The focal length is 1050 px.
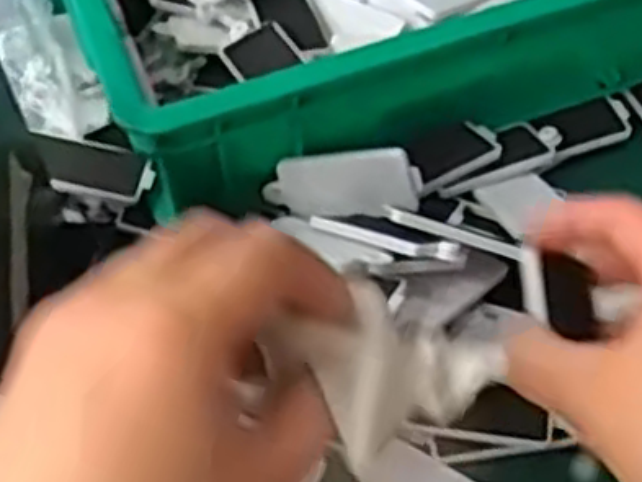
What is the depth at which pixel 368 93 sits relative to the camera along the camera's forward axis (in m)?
0.46

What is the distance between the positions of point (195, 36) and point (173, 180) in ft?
0.31

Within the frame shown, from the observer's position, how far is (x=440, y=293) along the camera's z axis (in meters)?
0.43

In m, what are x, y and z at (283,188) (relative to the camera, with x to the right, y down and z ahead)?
(-0.017, -0.024, 0.478)

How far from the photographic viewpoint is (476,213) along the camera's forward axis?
0.48m

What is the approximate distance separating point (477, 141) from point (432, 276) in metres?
0.09

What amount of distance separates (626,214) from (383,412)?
119 millimetres

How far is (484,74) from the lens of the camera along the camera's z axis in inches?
18.81

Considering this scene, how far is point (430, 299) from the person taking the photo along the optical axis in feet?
1.39

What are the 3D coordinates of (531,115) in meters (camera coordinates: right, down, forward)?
(0.104, -0.062, 0.508)

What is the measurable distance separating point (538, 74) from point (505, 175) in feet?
0.18

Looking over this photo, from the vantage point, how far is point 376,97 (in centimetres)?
46.4

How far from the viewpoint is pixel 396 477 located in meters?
0.42

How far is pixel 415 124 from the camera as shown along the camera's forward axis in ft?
1.60

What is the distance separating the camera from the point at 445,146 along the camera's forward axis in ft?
1.60

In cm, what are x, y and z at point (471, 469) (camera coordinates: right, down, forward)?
(6.0, 9.0, 42.3)

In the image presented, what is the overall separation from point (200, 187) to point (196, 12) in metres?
0.11

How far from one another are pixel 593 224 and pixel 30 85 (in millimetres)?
285
